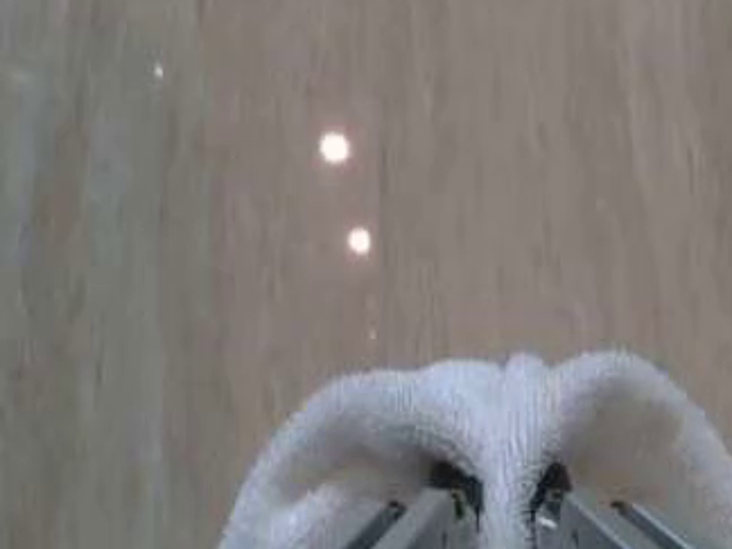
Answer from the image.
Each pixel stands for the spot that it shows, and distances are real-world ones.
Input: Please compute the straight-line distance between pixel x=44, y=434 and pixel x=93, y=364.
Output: 26 mm.
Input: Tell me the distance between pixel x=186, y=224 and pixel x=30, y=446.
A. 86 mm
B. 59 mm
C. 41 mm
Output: A
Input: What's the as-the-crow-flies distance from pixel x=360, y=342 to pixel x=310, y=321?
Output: 21 mm.
